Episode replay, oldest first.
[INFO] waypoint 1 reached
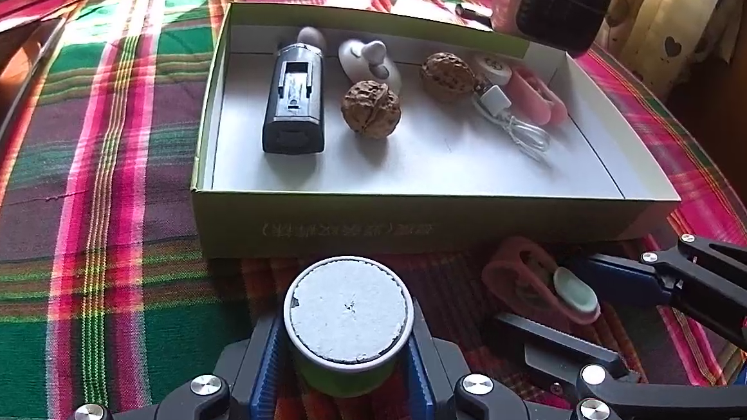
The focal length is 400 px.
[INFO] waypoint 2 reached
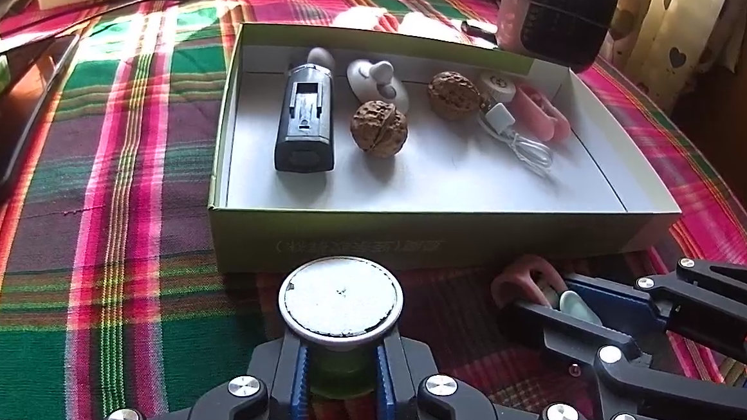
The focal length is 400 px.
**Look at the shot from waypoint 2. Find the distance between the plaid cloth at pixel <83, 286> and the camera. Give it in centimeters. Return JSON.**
{"value_cm": 12.8}

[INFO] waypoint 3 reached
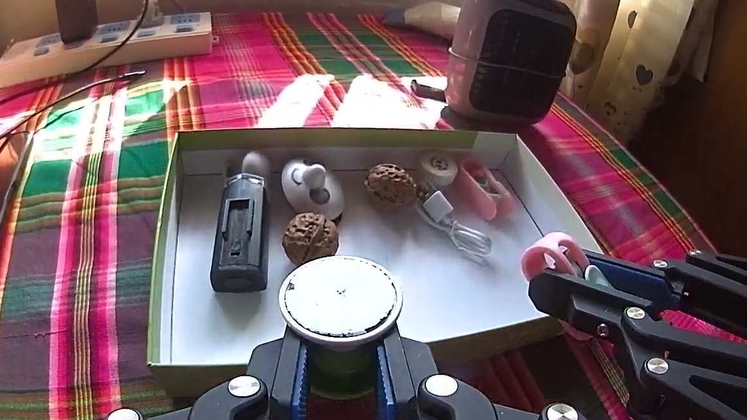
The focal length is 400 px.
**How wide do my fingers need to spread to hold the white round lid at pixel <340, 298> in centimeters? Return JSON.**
{"value_cm": 3.3}

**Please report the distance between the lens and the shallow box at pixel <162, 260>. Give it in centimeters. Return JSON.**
{"value_cm": 16.4}

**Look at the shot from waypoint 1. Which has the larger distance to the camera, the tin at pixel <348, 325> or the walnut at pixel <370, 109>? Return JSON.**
{"value": "walnut"}

